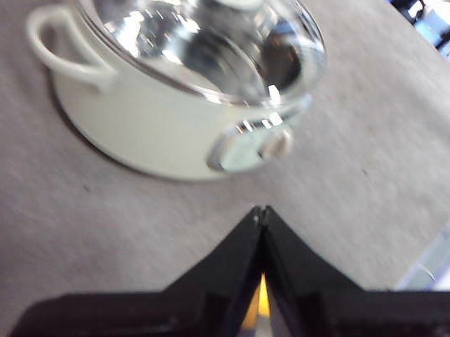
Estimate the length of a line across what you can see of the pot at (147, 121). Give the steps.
Real span ≈ 25.5 cm
Edge pixels: (41, 61), (325, 61)
Span in pixels = 325 - 41 = 284 px
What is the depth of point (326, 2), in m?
0.79
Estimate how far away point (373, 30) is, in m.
0.81
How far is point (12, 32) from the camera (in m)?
0.41
